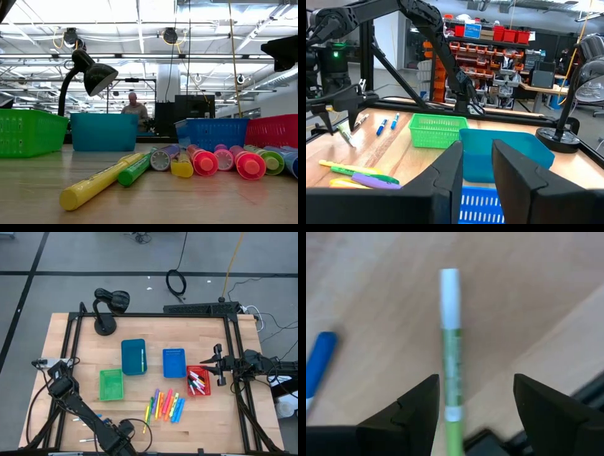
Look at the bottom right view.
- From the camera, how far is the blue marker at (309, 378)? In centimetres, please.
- 12.7 cm
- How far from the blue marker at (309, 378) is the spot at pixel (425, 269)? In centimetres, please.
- 10.1 cm
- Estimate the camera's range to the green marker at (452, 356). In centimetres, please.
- 11.7 cm
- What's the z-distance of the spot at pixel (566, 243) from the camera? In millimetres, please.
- 100 mm
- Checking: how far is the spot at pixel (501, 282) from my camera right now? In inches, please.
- 4.3 in
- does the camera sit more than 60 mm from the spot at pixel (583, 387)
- yep
